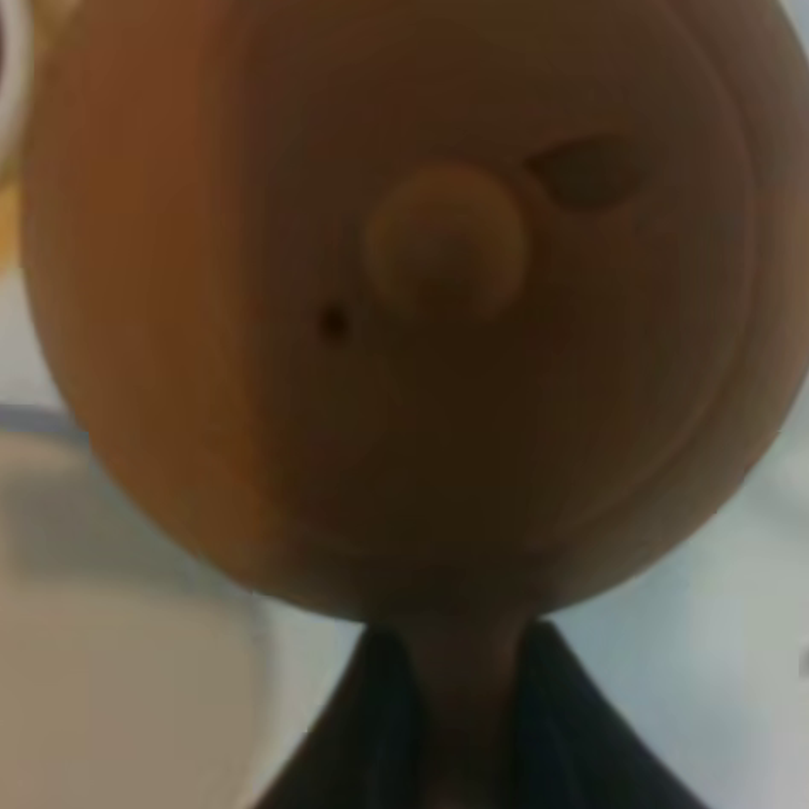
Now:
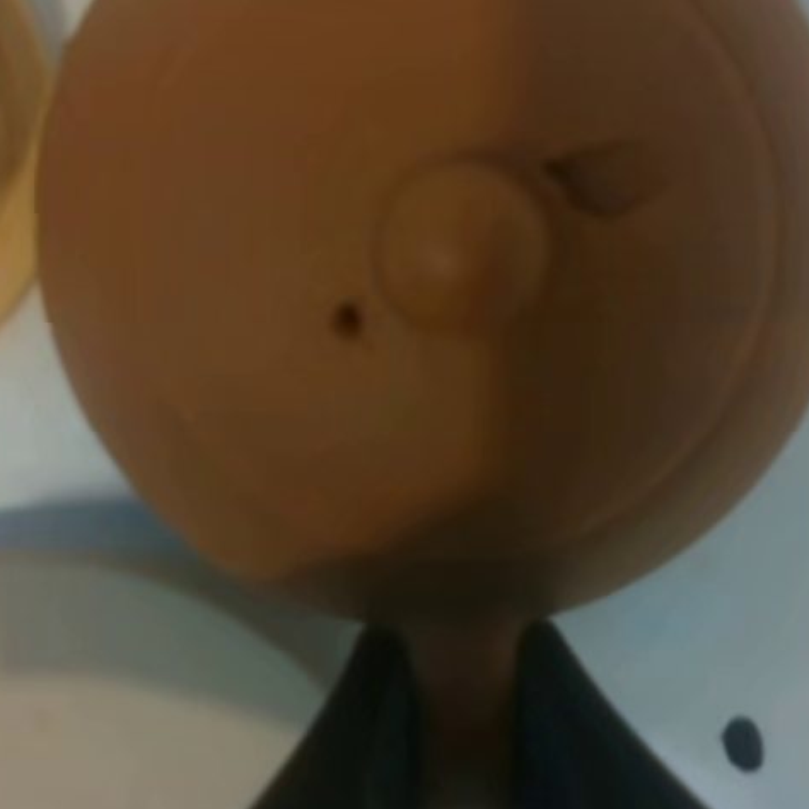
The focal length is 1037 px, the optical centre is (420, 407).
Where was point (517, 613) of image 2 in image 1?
on the gripper
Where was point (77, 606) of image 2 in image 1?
[0, 496]
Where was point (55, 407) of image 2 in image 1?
[12, 342]
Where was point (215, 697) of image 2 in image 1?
[89, 584]
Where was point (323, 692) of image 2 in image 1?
[169, 593]
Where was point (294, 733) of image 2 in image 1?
[142, 620]
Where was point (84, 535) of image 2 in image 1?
[13, 443]
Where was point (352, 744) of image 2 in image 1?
on the gripper
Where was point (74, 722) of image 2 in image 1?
out of view
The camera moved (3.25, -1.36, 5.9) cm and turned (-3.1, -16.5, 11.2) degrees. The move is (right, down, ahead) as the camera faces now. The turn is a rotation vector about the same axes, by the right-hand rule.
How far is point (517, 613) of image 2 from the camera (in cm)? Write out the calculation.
In image 1: it moves with the camera, so can't triangulate
Depth by eye: about 11.8 cm
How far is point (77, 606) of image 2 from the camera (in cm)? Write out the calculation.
In image 1: (0, 496)
Lens distortion: small
Without the rotation = (0, 496) rotated by (3.1, 16.5, -11.2) degrees = (336, 482)
Disparity in x = 336 - 77 = 259 px
Pixels from centre = 336 - 420 = -84 px
Depth = (focal length * move right - pixels from centre * move ahead) / disparity = (1037 * 3.25 - (-84) * 5.9) / 259 = (3370.25 - (-495.6)) / 259 = 3865.85 / 259 = 14.9 cm
